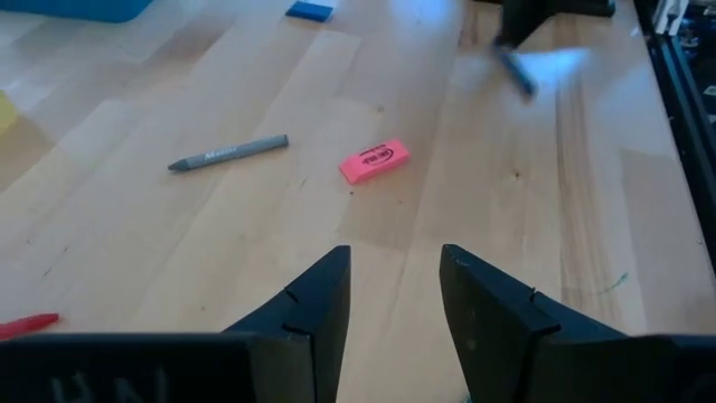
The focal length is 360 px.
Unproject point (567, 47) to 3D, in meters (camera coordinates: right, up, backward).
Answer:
(0.216, 0.165, -0.376)

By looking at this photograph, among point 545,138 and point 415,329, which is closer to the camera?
point 415,329

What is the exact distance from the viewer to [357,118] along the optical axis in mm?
306

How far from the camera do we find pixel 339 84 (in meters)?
0.331

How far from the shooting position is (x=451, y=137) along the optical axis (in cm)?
29.5

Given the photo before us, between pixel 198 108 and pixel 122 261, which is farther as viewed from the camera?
pixel 198 108

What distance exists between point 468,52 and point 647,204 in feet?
0.695

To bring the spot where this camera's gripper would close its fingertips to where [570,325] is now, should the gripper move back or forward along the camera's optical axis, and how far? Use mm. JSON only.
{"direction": "back", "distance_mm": 48}

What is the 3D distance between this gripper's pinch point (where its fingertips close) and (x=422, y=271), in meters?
0.122

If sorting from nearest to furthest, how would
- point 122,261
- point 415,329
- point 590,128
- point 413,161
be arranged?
point 415,329 → point 122,261 → point 413,161 → point 590,128

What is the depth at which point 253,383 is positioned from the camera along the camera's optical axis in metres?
0.040

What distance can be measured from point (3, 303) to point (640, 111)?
1.609 feet

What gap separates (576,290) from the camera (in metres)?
0.221

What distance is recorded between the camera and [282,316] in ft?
0.216

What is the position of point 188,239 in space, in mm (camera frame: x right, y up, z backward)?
(-113, -22, -236)

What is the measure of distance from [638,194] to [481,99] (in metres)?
0.143

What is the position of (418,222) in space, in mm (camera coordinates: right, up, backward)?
(39, -11, -247)

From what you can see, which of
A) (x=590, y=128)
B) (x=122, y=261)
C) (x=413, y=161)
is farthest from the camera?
(x=590, y=128)

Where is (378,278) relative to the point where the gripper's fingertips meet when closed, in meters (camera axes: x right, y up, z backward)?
(0.000, -0.025, -0.114)

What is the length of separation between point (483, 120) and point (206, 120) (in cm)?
23.3

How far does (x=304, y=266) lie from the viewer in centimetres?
22.6

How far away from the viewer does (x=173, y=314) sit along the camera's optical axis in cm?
20.8

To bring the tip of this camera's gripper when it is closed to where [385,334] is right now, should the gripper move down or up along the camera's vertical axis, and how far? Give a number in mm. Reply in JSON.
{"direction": "down", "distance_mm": 53}

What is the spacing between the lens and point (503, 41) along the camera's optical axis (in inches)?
13.58

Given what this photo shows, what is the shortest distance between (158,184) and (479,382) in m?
0.257

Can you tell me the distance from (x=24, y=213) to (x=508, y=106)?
379 mm
